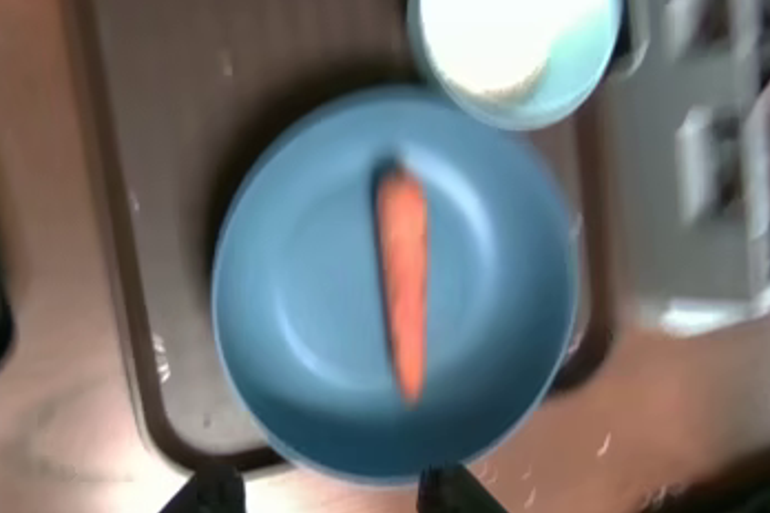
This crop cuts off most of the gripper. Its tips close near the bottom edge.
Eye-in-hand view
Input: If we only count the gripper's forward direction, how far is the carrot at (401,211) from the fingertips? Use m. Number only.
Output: 0.284
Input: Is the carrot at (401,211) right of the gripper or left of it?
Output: right
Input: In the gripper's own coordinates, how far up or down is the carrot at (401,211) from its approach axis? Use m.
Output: down 0.081
